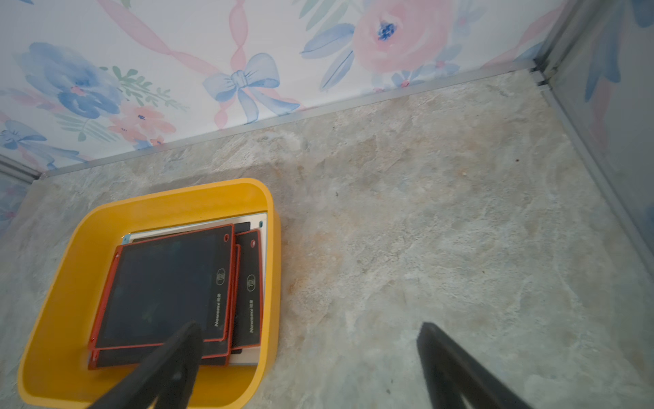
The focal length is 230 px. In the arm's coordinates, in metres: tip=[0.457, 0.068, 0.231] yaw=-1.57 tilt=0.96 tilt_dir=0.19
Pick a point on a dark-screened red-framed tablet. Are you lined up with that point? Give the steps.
Dark-screened red-framed tablet: pixel (159, 283)
Where the gripper would land if lowered vertically: (359, 332)
Gap right in the picture ~ -0.287 m
Gap up in the picture ~ 0.057 m
Picture right, in the arm's axes = (cos(yaw), sin(yaw)) = (cos(-1.57), sin(-1.57)) = (0.001, -1.000)
Picture up, in the arm's axes = (-sin(yaw), cos(yaw)) = (1.000, 0.001)
Move = gap right * picture right + gap up * picture up = -0.287 * (0.001, -1.000) + 0.057 * (1.000, 0.001) = (0.057, 0.287) m
Target = tip + move = (0.457, 0.068) + (0.057, 0.287) = (0.514, 0.355) m
Distance to move = sqrt(0.057**2 + 0.287**2) = 0.293 m
Lined up (within 0.02 m)? 0.293 >= 0.02, so no
